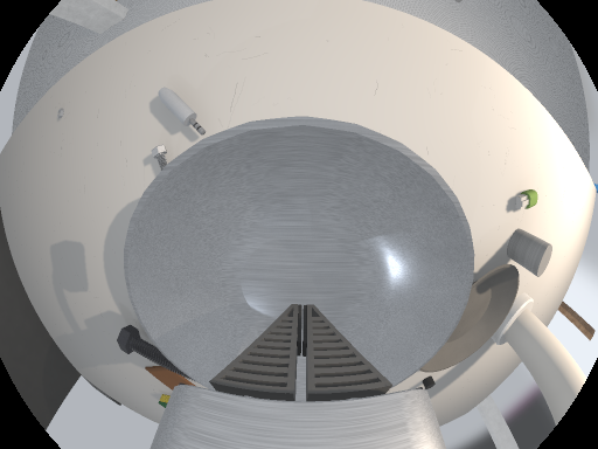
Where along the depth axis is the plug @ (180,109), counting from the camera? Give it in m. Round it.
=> Looks like 0.09 metres.
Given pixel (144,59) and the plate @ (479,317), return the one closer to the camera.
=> Closer: pixel (144,59)
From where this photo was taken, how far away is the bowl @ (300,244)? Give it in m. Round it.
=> Estimated at 0.12 metres.
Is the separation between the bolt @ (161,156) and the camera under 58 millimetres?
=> No
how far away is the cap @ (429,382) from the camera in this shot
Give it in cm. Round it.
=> 18 centimetres from the camera.
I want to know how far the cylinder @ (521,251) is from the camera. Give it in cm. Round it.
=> 11 centimetres, roughly.
